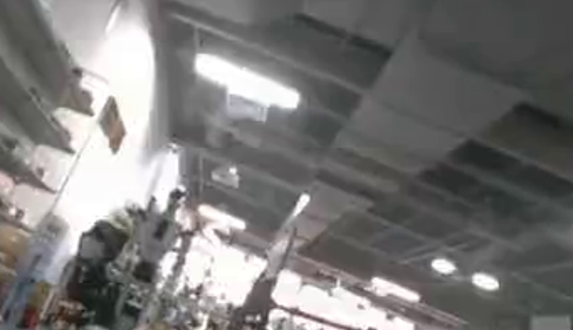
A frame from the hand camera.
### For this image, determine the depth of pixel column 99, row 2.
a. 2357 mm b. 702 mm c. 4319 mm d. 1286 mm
c

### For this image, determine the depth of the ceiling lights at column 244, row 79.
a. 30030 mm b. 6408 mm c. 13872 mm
b

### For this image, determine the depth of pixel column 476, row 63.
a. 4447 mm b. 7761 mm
a

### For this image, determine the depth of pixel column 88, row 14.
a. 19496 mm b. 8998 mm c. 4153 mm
c

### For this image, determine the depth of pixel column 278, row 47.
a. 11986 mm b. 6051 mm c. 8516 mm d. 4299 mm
b

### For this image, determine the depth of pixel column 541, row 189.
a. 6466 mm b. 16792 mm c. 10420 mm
a

